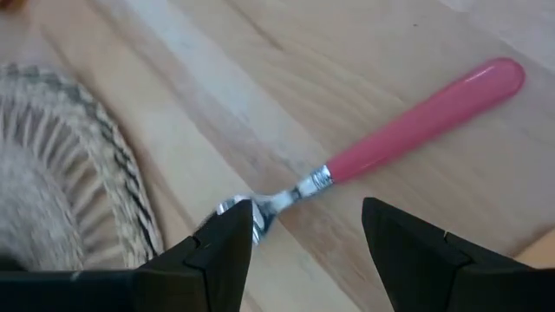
Q: how far sideways is the pink handle at pixel (425, 113) from the tool tip
Measure in m.
A: right 0.058 meters
Q: How far is the pink handle at pixel (425, 113) from the tool's pointing line, up or down, in the wrist camera image in m?
A: up 0.031 meters
Q: Please estimate how far the pink handle at pixel (425, 113) lies ahead of the gripper tips along its pointing axis. Measure in m.
A: 0.033 meters
